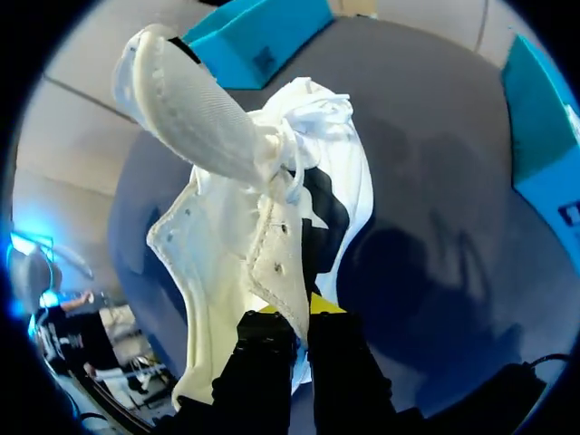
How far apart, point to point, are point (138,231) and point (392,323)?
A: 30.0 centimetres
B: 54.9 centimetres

B

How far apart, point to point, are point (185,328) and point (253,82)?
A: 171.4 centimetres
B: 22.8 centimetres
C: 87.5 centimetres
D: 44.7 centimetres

D

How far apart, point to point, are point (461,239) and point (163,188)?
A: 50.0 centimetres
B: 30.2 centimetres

A

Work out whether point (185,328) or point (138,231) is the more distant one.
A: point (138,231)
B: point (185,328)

A

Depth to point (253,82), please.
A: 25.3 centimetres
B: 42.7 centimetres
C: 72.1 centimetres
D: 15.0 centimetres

A

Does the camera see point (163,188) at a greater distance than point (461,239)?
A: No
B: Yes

B

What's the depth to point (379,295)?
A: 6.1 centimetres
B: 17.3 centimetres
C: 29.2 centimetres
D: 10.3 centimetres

B

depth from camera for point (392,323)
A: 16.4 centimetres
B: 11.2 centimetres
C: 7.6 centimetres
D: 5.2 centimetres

A

